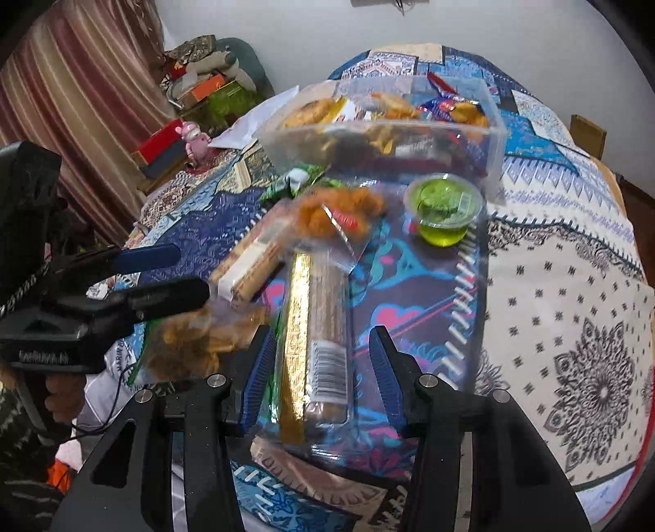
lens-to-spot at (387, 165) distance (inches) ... 8.8
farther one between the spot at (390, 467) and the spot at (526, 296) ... spot at (526, 296)
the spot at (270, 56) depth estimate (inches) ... 47.8
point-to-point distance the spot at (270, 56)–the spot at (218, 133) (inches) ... 25.9
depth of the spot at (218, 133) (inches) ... 55.5
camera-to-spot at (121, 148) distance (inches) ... 46.2
